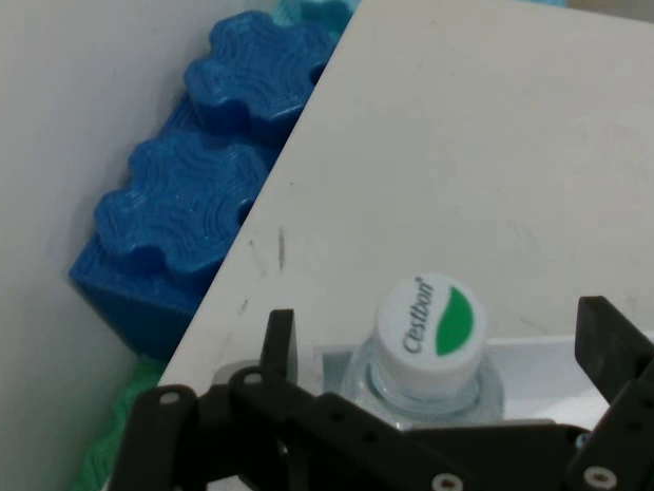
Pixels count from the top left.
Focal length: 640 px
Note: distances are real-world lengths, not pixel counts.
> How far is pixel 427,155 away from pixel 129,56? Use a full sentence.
The distance of pixel 427,155 from pixel 129,56 is about 9.9 inches.
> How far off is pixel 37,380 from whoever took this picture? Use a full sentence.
Seen from the camera, pixel 37,380 lies at a depth of 20.1 inches.
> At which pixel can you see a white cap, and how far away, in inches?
429,332, 6.9 inches
